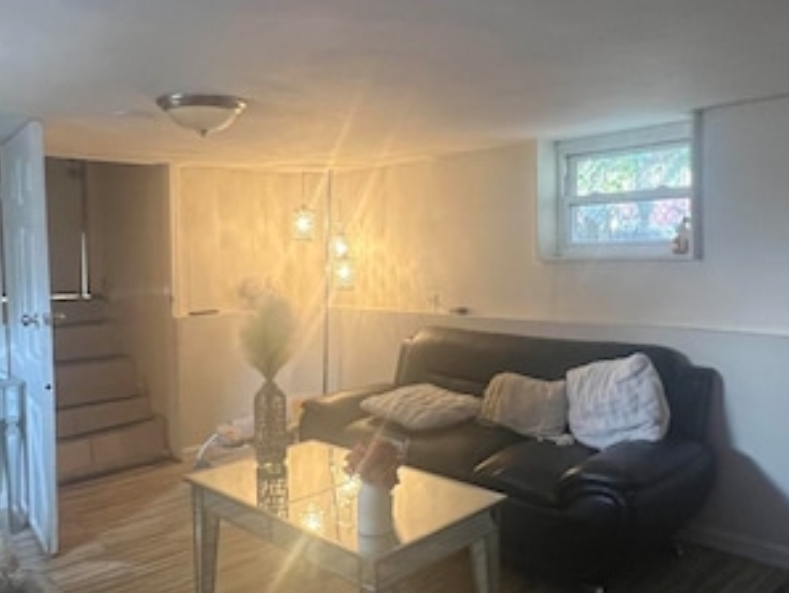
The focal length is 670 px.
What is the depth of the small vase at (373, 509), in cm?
220.3
